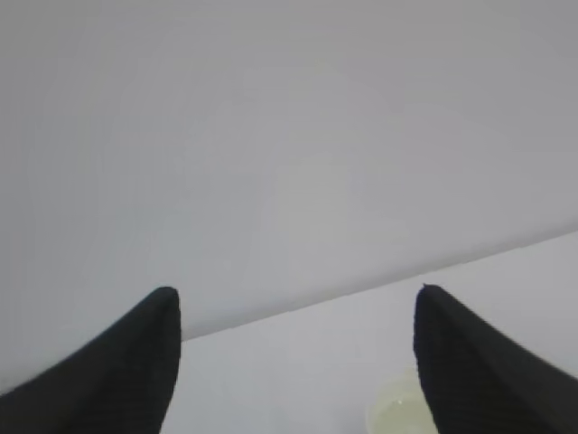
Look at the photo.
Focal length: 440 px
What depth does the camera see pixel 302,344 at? roughly 0.535 m
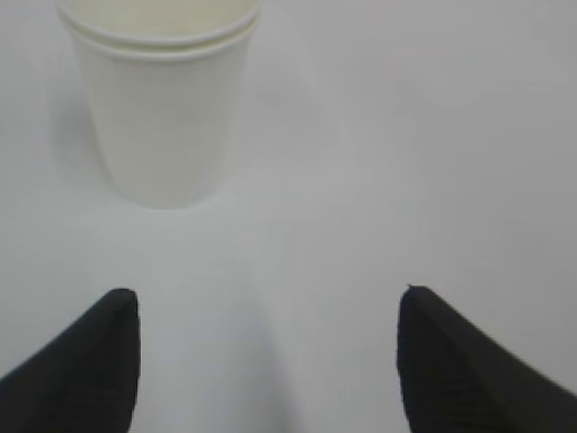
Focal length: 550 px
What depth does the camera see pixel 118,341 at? roughly 0.104 m
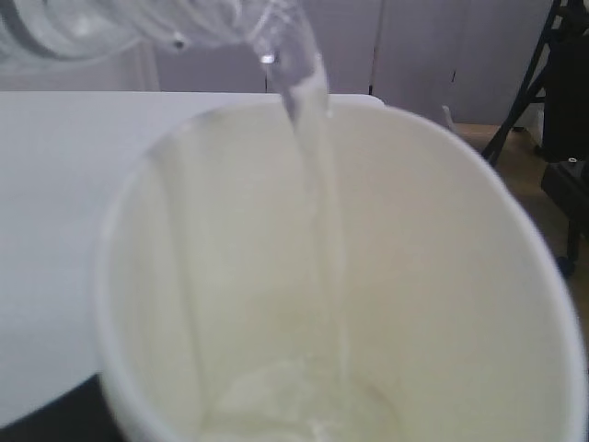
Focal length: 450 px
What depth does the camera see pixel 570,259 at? roughly 1.332 m
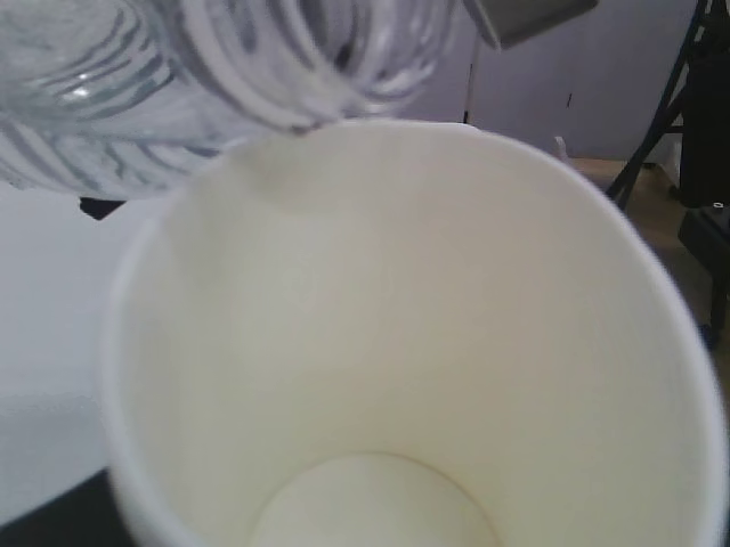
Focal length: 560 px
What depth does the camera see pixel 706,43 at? roughly 1.190 m
